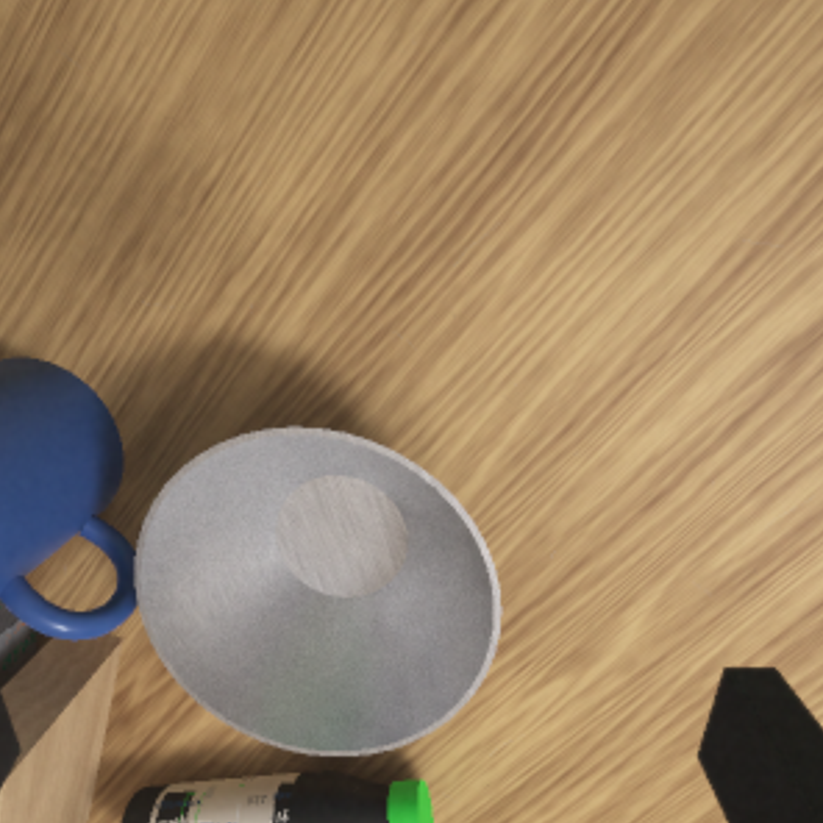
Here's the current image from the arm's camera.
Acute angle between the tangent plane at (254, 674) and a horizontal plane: 59°
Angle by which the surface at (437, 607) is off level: 55°
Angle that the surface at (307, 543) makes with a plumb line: 90°
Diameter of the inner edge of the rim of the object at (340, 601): 12.3 cm
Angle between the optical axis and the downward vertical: 17°
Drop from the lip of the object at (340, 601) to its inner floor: 5.3 cm
